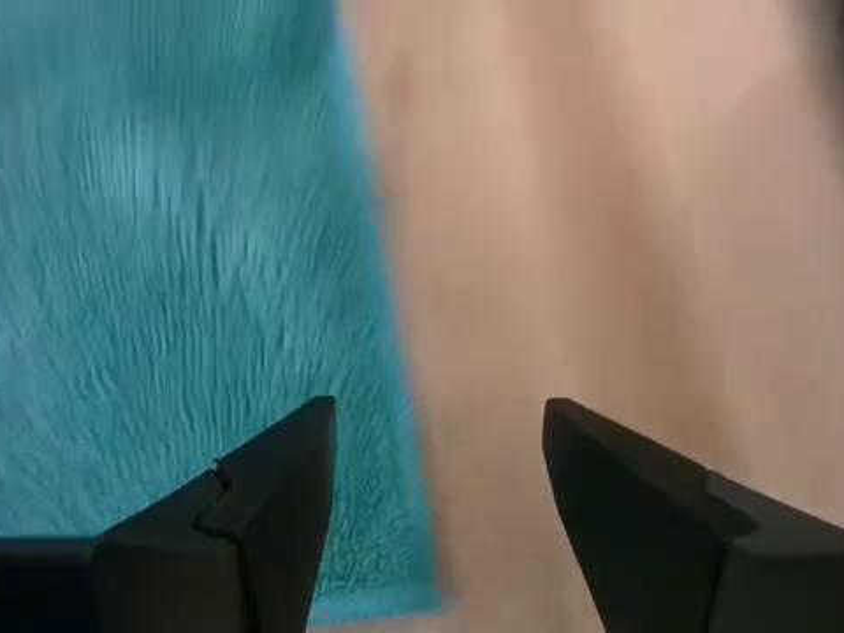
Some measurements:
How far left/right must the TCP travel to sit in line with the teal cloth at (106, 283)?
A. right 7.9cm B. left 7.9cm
B.
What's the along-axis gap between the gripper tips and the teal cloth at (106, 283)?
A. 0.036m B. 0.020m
A.
